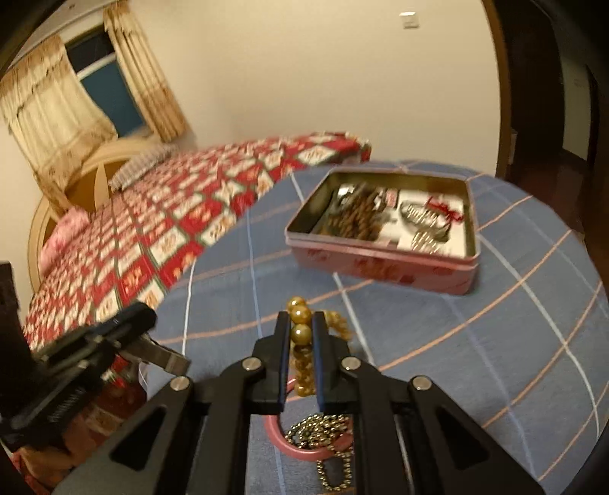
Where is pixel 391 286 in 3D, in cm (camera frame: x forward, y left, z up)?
(21.6, -9.3, -2.6)

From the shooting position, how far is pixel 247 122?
6.055 feet

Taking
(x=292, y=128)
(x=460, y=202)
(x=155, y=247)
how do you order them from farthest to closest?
1. (x=292, y=128)
2. (x=155, y=247)
3. (x=460, y=202)

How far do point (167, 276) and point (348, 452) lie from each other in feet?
1.188

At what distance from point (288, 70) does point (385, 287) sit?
66.96 inches

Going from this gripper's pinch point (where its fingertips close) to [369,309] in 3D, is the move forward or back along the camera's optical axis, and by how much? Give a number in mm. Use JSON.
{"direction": "forward", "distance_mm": 78}

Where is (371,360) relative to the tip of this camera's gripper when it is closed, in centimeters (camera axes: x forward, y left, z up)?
(4.4, -6.0, -4.7)

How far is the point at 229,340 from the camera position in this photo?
226 mm

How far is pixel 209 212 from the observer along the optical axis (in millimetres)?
440

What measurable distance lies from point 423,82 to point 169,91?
2.090 metres

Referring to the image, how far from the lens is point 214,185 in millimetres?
533

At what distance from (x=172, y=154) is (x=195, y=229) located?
1574 millimetres

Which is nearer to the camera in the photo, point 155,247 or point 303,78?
point 155,247

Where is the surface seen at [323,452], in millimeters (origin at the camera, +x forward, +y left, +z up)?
(122, -18, -135)

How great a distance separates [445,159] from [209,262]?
4.640 feet

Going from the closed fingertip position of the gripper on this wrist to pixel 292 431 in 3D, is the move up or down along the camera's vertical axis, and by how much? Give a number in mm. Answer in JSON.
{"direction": "down", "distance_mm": 94}

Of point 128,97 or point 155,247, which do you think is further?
point 128,97

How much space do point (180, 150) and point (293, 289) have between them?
233.1 centimetres

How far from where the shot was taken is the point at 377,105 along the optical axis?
44.05 inches

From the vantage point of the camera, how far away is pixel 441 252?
0.724 feet

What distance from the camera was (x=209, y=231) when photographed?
40.5 cm

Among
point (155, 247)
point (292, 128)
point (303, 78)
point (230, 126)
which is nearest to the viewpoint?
point (155, 247)

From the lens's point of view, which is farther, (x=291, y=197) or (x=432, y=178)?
(x=291, y=197)

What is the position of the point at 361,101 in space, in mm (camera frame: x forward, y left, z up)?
(1154, -395, 978)

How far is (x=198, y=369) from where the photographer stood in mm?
204

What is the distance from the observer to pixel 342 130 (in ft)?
4.606

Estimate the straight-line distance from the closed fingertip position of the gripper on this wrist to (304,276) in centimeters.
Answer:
13.3
